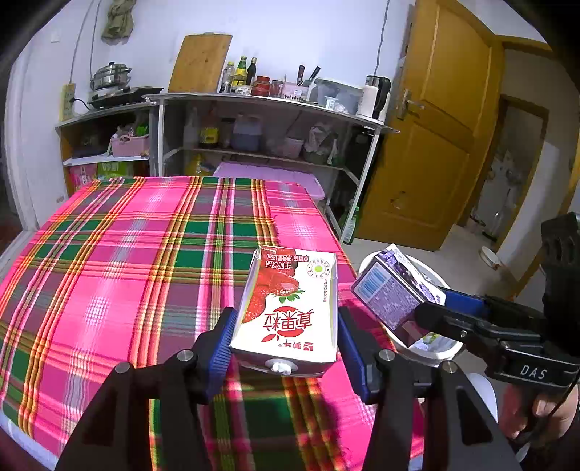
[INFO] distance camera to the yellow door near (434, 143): 105.3 cm
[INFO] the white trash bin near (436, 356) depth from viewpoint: 23.3 cm
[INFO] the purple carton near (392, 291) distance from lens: 14.4 cm
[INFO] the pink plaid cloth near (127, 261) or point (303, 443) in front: point (303, 443)
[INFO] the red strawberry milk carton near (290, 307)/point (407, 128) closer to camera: the red strawberry milk carton near (290, 307)
